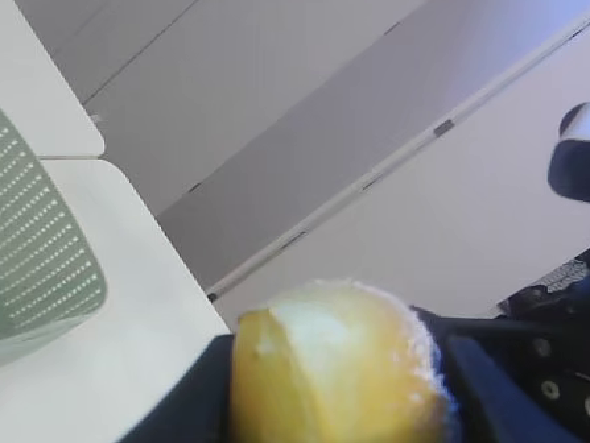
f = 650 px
Looking at the spot at (258, 174) and the spot at (386, 177), the camera sits closer to the spot at (386, 177).
Measured from the camera, the spot at (516, 12) is 1.34 metres away.
The depth at the spot at (425, 265) is 1.34 metres.
Going straight from the spot at (518, 166) to the spot at (516, 12) covers 0.34 metres.
